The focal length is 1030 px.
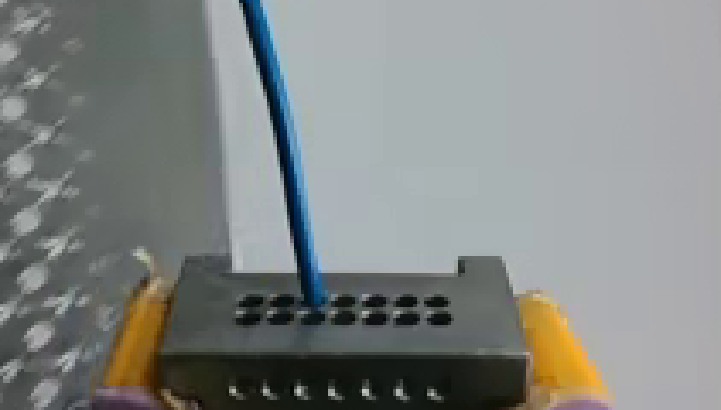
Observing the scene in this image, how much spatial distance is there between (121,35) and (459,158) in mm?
145

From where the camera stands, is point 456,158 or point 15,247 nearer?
point 15,247

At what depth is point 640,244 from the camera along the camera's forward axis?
45.3 cm

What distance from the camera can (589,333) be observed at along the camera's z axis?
17.61 inches

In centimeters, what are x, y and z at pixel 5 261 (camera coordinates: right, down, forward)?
(-12.4, 2.0, 35.7)

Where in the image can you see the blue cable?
(261, 22)

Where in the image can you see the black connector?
(339, 343)

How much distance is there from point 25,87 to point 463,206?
0.178 meters

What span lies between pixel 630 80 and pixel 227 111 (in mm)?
180

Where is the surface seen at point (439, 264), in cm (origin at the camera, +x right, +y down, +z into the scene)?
(3.2, 2.4, 42.2)

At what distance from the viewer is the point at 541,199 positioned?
0.437m

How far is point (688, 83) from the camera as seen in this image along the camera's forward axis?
45.9 cm

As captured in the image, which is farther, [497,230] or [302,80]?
[497,230]

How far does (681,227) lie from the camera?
1.508ft

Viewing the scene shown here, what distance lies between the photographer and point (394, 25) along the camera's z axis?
413 mm

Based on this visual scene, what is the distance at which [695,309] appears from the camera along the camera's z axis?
463 millimetres

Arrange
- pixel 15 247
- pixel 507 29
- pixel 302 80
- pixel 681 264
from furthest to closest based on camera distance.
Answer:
pixel 681 264 > pixel 507 29 > pixel 302 80 > pixel 15 247

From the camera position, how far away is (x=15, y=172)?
35.9 centimetres

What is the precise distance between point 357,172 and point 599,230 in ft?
0.372
